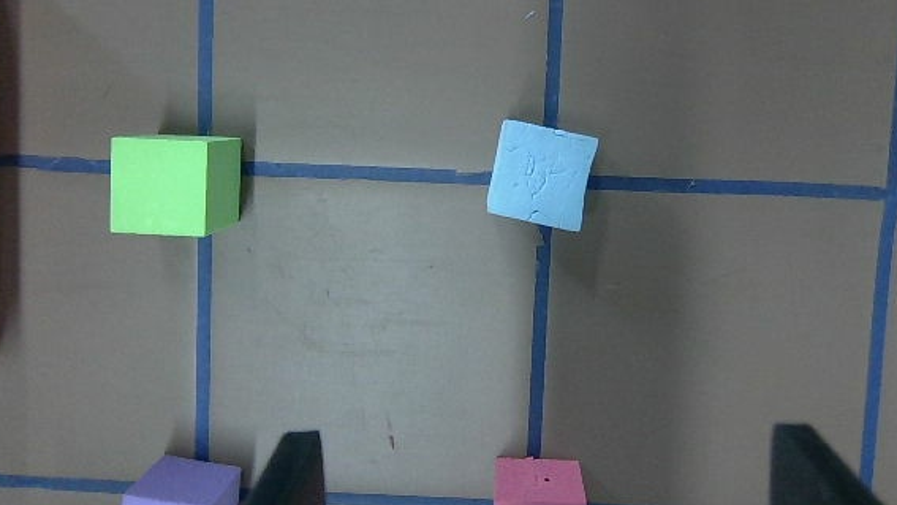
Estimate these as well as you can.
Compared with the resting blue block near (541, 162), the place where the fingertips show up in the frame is lower.
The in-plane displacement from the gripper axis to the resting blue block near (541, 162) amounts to 0.023 meters to the right and 0.037 meters up.
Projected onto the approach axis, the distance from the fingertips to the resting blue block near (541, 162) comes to 0.304 meters.
